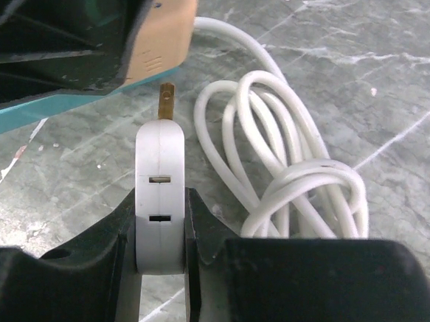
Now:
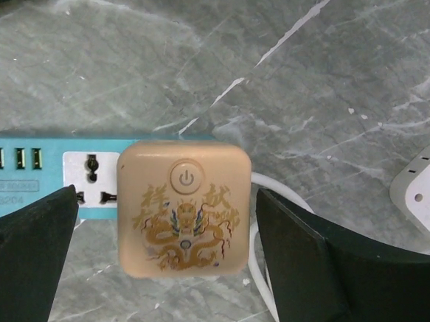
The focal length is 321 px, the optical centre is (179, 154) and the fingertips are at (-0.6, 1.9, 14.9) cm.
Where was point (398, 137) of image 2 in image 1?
[330, 11]
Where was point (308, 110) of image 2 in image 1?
[226, 4]
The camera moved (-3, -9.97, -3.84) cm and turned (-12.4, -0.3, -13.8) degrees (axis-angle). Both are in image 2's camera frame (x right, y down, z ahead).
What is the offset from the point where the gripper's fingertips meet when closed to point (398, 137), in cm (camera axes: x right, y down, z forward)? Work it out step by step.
In image 1: (330, 11)
Lens distortion: small
Corrected for the turn = (330, 11) rotated by (12.4, 0.3, 13.8) degrees = (393, -34)
Parallax in y = -34 − 137 = -171 px
Pixels from centre = -34 − 154 = -188 px
Depth = (focal length × move down − pixels from centre × move ahead) / parallax = (321 × (-9.97) − (-188) × (-3.84)) / (-171) = (-3200.37 − 721.92) / (-171) = -3922.29 / (-171) = 22.9 cm
Right of the camera ≈ 15.9 cm
Down from the camera ≈ -1.3 cm
From the fingertips = (right, down, depth) − fingertips = (15.9, -1.3, 22.9) − (-0.6, 1.9, 14.9) = (16.5, -3.2, 8.0) cm
Is that point where the fingertips would close? no
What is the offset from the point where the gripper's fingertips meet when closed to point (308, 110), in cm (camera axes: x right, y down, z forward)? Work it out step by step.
In image 1: (226, 4)
Lens distortion: small
Corrected for the turn = (226, 4) rotated by (12.4, 0.3, 13.8) degrees = (282, -72)
Parallax in y = -72 − 110 = -182 px
Pixels from centre = -72 − 154 = -226 px
Depth = (focal length × move down − pixels from centre × move ahead) / parallax = (321 × (-9.97) − (-226) × (-3.84)) / (-182) = (-3200.37 − 867.84) / (-182) = -4068.21 / (-182) = 22.4 cm
Right of the camera = (x − centre x) × depth / focal length = (308 − 179) × 22.4 / 321 = 9.0 cm
Down from the camera = (y − centre y) × depth / focal length = (110 − 154) × 22.4 / 321 = -3.1 cm
From the fingertips = (right, down, depth) − fingertips = (9.0, -3.1, 22.4) − (-0.6, 1.9, 14.9) = (9.6, -5.0, 7.5) cm
Is that point where the fingertips would close? no
